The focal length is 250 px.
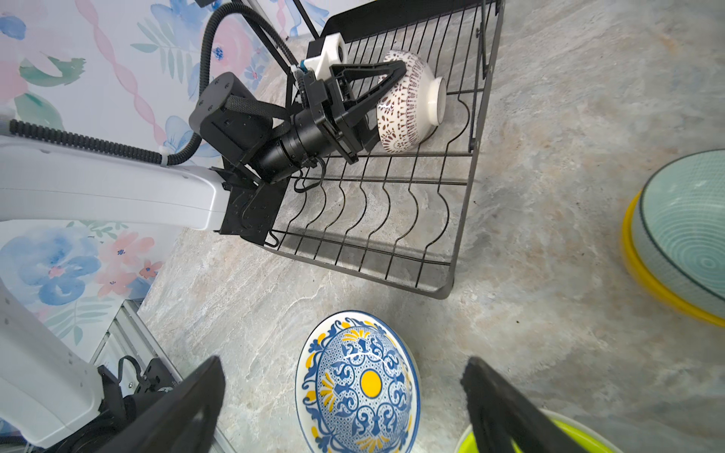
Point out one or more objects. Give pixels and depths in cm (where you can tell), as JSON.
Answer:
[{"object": "pale teal bowl", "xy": [683, 235]}, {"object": "yellow bowl", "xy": [642, 274], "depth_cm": 18.3}]

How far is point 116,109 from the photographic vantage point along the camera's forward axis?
50.8cm

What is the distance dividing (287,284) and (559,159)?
379 millimetres

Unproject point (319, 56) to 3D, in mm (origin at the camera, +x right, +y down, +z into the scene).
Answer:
(-31, -185, 297)

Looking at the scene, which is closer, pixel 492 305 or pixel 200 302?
pixel 492 305

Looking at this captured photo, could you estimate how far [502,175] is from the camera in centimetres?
30.0

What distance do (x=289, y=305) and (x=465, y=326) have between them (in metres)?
0.239

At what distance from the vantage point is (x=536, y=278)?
0.254m

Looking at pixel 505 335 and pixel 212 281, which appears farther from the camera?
pixel 212 281

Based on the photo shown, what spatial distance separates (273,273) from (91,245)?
429 millimetres

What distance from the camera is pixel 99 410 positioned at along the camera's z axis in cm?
30.8

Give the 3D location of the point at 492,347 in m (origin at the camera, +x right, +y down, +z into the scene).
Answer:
(0.145, 0.113, 0.251)

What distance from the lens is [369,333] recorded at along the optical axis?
266 mm

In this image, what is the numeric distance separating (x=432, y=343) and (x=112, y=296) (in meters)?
0.703

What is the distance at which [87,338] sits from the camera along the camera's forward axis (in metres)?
0.572

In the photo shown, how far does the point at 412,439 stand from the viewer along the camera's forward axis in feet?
0.631

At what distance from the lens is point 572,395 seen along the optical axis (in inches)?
8.49

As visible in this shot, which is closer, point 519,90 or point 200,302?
point 519,90
